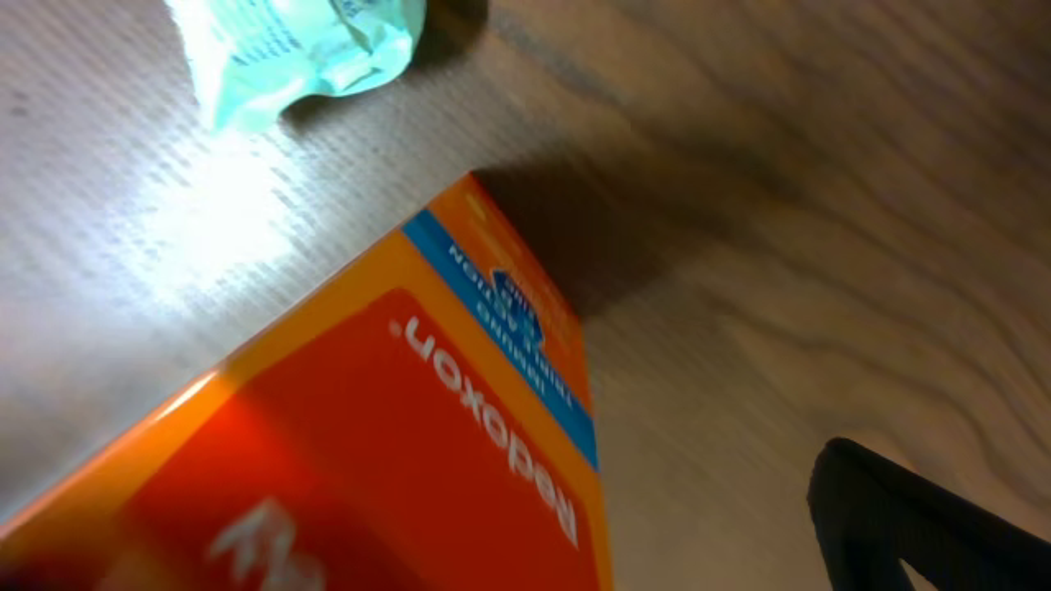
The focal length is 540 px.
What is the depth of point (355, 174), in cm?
18.2
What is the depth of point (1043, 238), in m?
0.174
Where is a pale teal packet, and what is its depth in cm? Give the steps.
Location: (275, 50)
Edge pixels: (191, 66), (406, 66)
Apparent size = 406 − 191 = 215 px
Real size ≈ 5.9 cm
Depth = focal length × real size / apparent size = 540 × 5.9 / 215 = 14.8 cm
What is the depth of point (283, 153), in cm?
18.1
